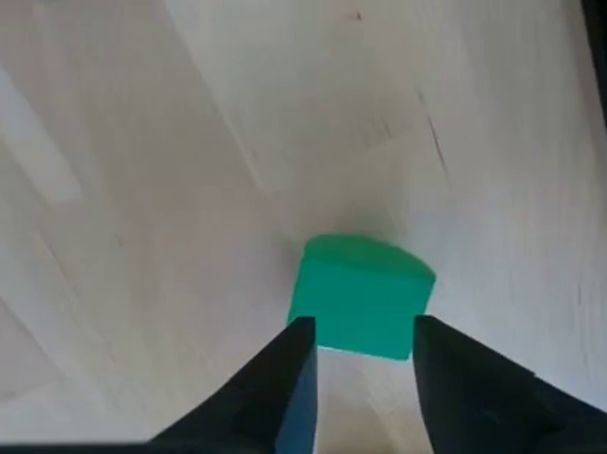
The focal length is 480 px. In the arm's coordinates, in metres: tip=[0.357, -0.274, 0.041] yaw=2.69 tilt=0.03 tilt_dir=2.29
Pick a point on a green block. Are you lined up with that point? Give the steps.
Green block: at (365, 281)
Where the gripper would land: (351, 286)
Gap right in the image ≈ 0.004 m
Gap up in the image ≈ 0.002 m
Image right, in the arm's axes = (cos(yaw), sin(yaw)) = (cos(2.69), sin(2.69)) = (-0.900, 0.436)
Image up, in the arm's axes = (-sin(yaw), cos(yaw)) = (-0.436, -0.900)
Move = gap right · image right + gap up · image up = 0.004 · (-0.900, 0.436) + 0.002 · (-0.436, -0.900) = (-0.004, 0.000) m
Goal = tip + move = (0.357, -0.274) + (-0.004, 0.000) = (0.353, -0.274) m
Distance to move = √((-0.004)² + 0.000²) = 0.004 m
Lined up (within 0.02 m)? 0.004 < 0.02, so yes
